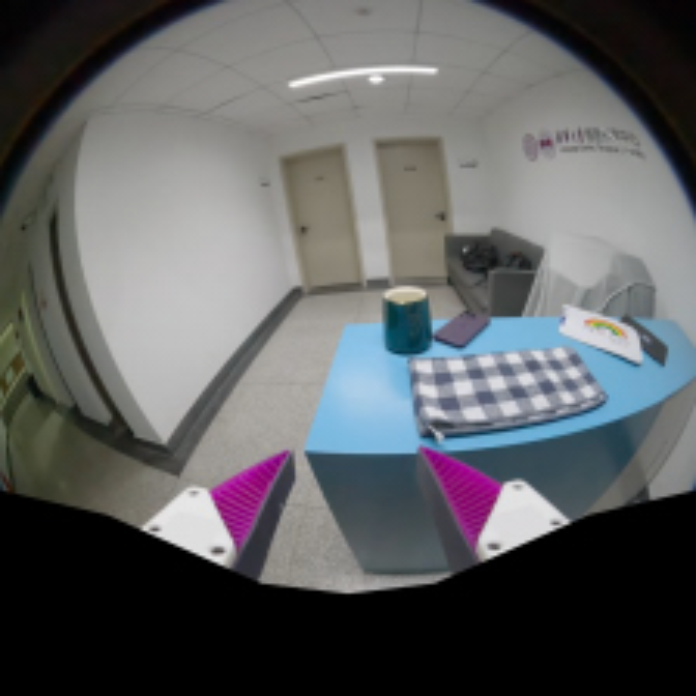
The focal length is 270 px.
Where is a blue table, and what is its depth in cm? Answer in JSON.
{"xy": [374, 436], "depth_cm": 38.6}
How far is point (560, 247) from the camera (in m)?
1.015
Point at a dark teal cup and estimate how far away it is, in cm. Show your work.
Pixel: (408, 318)
Edge pixels: (383, 320), (430, 320)
Span in the image = 430 - 383 = 47 px
Real span ≈ 9.6 cm
Depth = focal length * real span / span in the image = 270 * 9.6 / 47 = 55.1 cm
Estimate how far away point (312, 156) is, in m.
3.152
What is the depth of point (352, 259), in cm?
386.2
